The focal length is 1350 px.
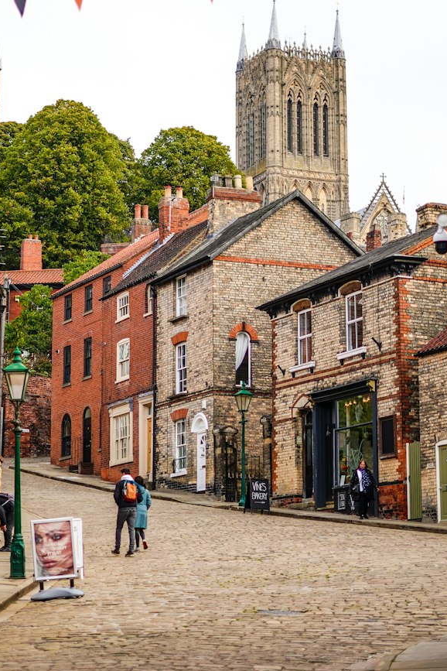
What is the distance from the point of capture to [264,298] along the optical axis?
48.0m

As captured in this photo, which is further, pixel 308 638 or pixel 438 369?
pixel 438 369

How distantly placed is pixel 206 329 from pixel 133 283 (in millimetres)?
6430

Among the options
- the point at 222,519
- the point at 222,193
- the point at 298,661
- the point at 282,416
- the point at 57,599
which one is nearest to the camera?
the point at 298,661

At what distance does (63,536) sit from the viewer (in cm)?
1987

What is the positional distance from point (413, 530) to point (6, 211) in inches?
1785

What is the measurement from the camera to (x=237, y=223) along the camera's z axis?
167 feet

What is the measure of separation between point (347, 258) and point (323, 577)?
3029 cm

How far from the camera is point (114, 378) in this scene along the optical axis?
53.8 metres

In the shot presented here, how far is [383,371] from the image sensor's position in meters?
38.3

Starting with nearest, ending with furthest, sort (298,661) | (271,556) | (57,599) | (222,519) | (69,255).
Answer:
(298,661) → (57,599) → (271,556) → (222,519) → (69,255)

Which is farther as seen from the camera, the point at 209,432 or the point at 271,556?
the point at 209,432

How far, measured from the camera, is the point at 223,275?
4694 cm

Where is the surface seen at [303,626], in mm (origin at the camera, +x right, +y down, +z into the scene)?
(913, 3332, 15666)

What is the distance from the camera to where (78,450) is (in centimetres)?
5644

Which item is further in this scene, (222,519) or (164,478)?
(164,478)

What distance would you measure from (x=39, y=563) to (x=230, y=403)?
26.7 meters

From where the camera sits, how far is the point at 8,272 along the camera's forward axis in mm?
72280

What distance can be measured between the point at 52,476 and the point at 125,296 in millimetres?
7662

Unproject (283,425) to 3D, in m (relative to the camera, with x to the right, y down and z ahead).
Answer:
(1.91, 2.87, 43.48)

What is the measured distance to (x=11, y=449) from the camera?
61080 mm

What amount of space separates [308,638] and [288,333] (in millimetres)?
29125

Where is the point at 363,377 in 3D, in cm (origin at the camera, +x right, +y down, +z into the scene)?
(403, 120, 3936)
